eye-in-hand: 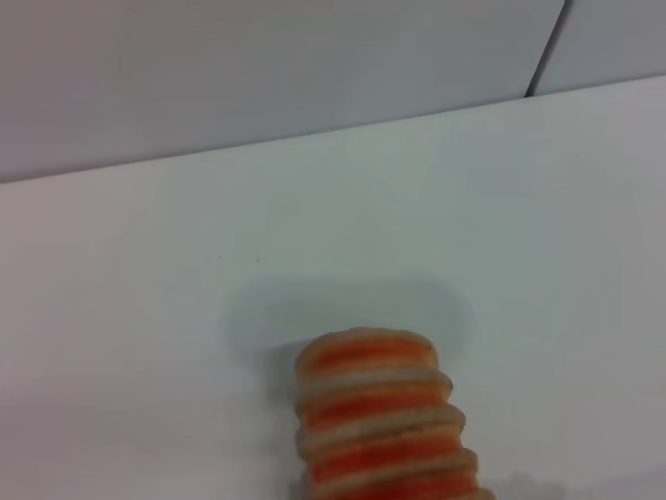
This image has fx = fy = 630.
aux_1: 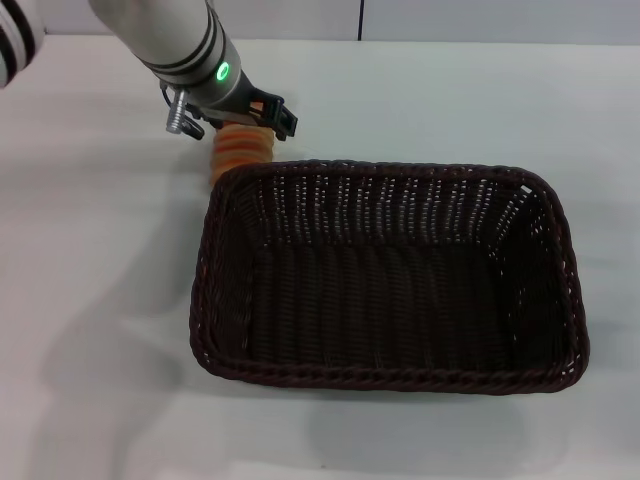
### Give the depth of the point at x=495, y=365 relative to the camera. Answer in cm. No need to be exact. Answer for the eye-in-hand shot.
Depth: 29 centimetres.

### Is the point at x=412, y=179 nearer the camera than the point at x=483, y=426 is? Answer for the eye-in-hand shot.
nope

